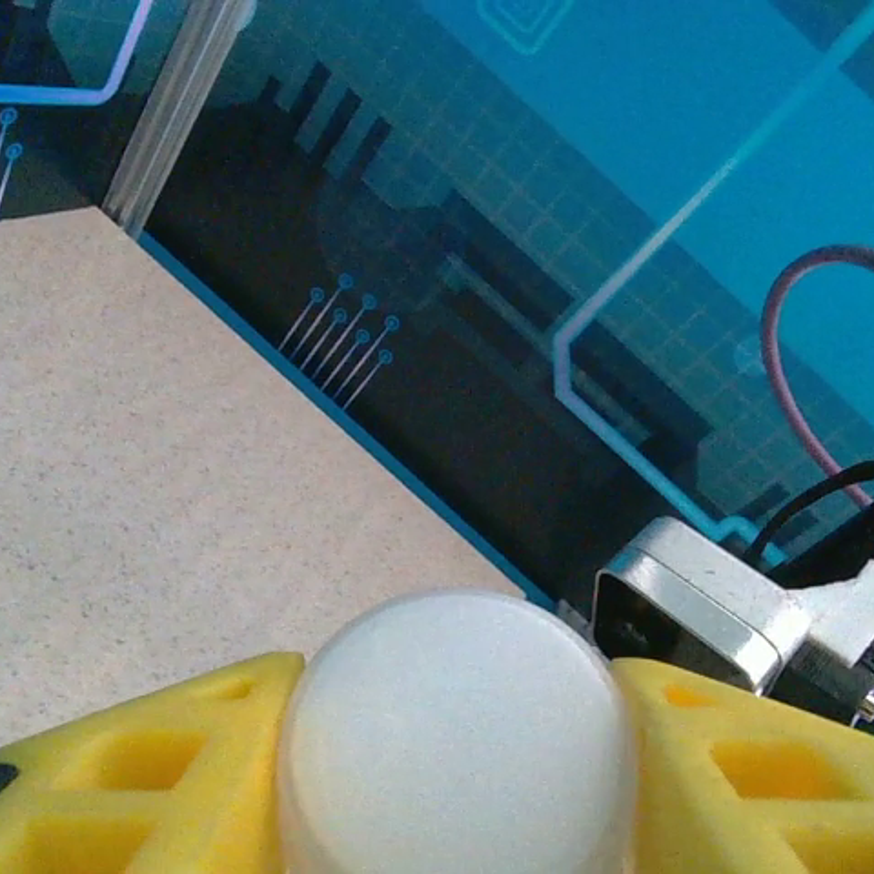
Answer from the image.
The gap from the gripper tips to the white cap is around twenty millimetres.
